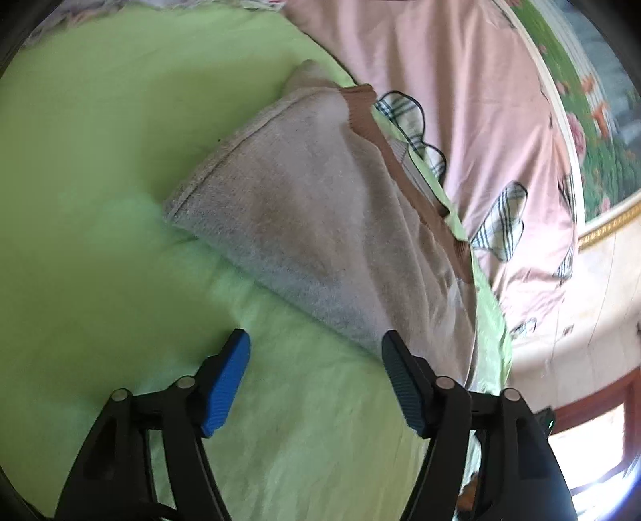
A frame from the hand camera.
Depth comparison of the point at (432, 184) and the point at (358, 281): the farther is the point at (432, 184).
The camera's distance to the point at (295, 136) comes out to 139 millimeters.
Looking at the point at (301, 99) and the point at (202, 260), the one further back is the point at (301, 99).
The point at (496, 241) and the point at (358, 281) are 537 millimeters apart.
Looking at the point at (341, 348) and the point at (496, 241), what sits nearer the lens is the point at (341, 348).
As the crow flies, the point at (432, 184) to the point at (301, 99) is 338 millimeters.
